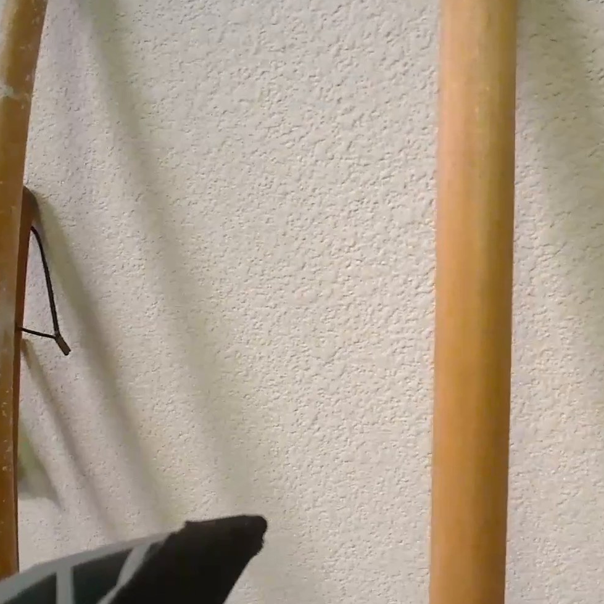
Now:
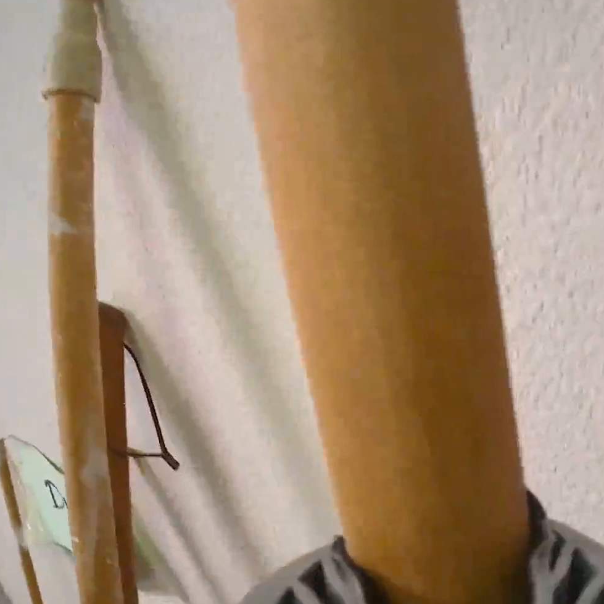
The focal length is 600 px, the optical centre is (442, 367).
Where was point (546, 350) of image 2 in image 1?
[431, 241]
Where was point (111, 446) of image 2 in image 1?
[12, 317]
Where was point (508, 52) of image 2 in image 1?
out of view
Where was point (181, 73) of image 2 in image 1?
out of view
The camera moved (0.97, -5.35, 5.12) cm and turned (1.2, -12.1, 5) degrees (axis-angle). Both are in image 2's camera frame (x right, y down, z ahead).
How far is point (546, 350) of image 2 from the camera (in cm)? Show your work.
Same point in image 1: (431, 241)
Lens distortion: small
Corrected for the turn = (431, 241) rotated by (-1.2, 12.1, -5) degrees = (548, 248)
Shift in y = 248 − 350 = -102 px
Pixels from centre = 248 − 367 = -119 px
Depth = (focal length × move down − pixels from centre × move ahead) / shift = (600 × (-5.35) − (-119) × 5.12) / (-102) = (-3210 − (-609.28)) / (-102) = -2600.72 / (-102) = 25.5 cm
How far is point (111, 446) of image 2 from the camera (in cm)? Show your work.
Same point in image 1: (12, 317)
Lens distortion: too large to triangulate
Estimated depth ≈ 36.9 cm
